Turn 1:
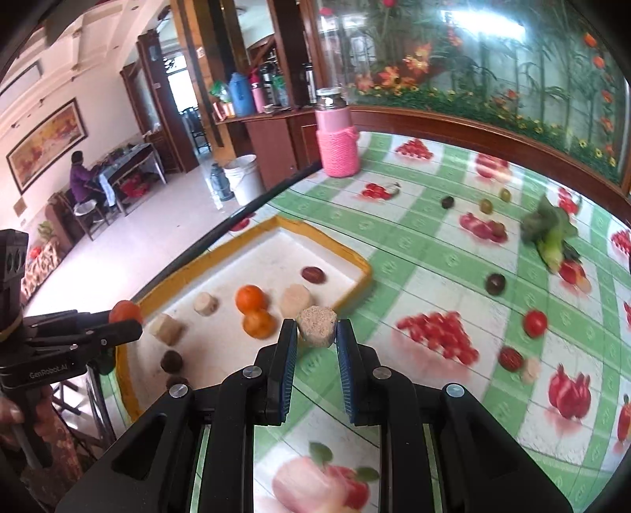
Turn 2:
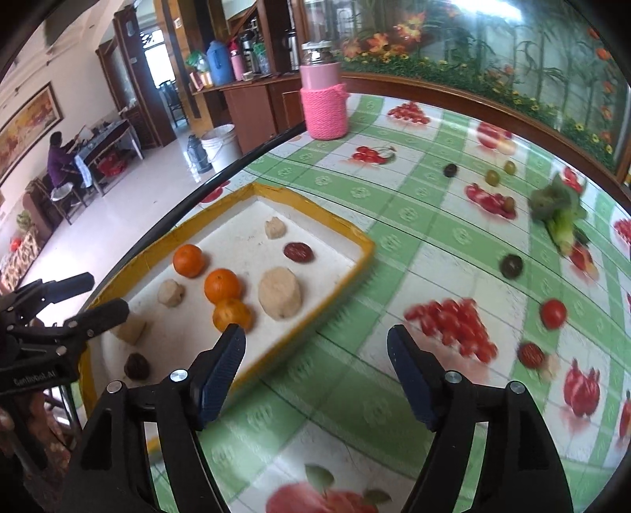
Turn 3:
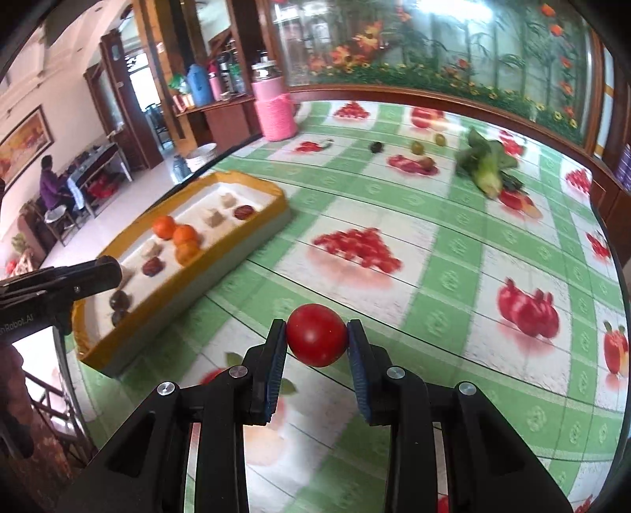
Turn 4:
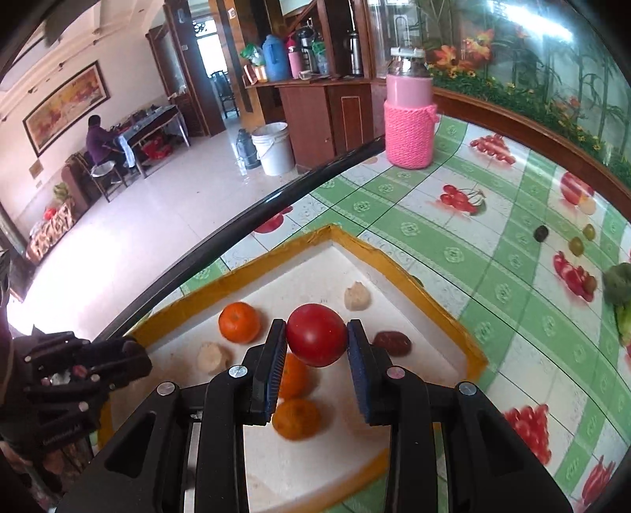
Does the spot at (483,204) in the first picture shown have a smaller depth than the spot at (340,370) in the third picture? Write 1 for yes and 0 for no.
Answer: 0
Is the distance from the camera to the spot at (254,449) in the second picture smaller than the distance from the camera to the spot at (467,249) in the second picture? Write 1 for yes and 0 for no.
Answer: 1
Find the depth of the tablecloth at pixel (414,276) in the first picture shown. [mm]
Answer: 273 millimetres.
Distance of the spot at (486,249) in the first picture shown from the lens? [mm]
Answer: 279 millimetres.
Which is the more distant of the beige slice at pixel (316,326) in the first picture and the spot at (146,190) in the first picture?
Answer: The spot at (146,190) in the first picture.
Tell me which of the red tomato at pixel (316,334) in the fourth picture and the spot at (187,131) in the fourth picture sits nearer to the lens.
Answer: The red tomato at pixel (316,334) in the fourth picture.
